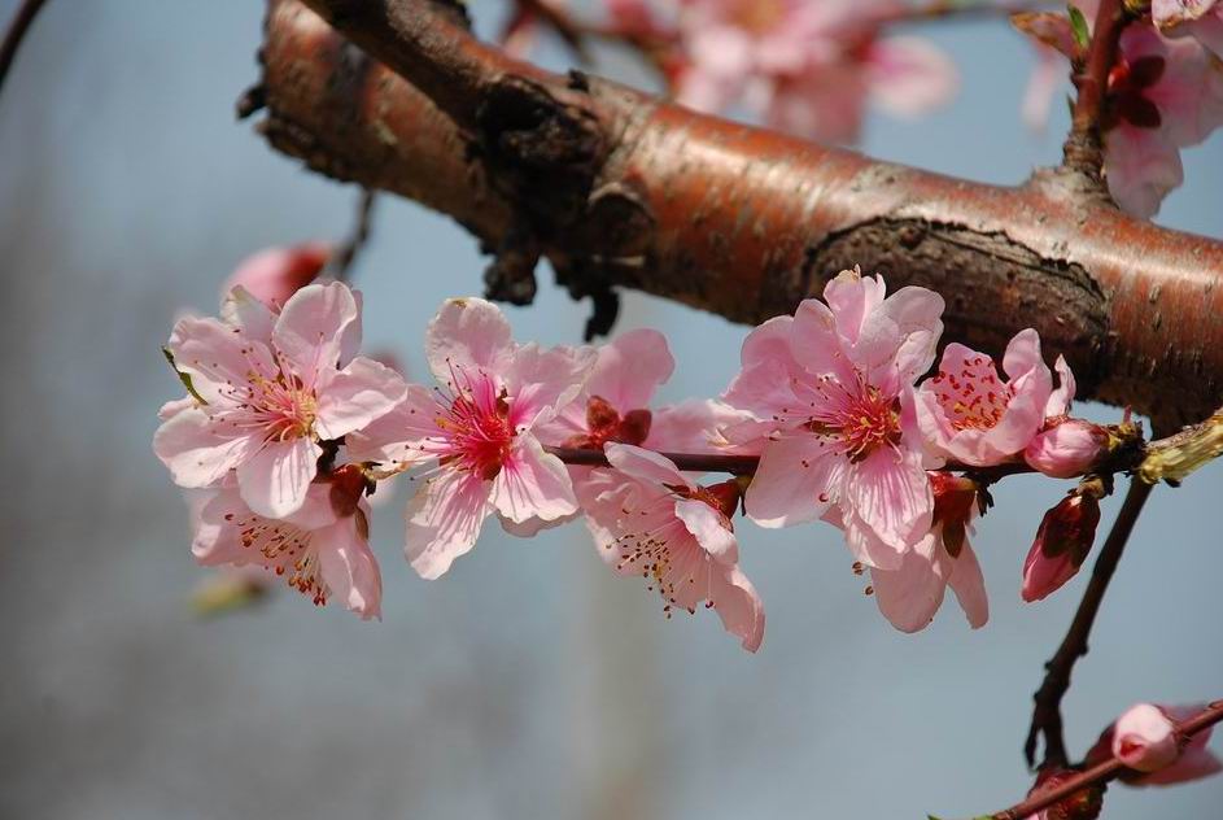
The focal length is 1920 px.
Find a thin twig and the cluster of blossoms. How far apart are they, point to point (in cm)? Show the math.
Thin twig: at (1080, 636), depth ≈ 25.9 cm
Cluster of blossoms: at (620, 452), depth ≈ 23.7 cm
Difference across the image ≈ 6.7 cm
Depth difference = 25.9 − 23.7 = 2.2 cm
Distance = √(difference across the image² + depth difference²) = √(6.7² + 2.2²) = 7.1 cm
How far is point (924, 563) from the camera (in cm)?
24.5
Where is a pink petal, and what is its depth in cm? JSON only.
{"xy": [445, 520], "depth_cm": 25.0}
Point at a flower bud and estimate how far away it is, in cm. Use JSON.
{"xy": [1061, 544], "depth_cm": 23.6}
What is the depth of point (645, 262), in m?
0.319
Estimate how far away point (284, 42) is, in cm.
36.2
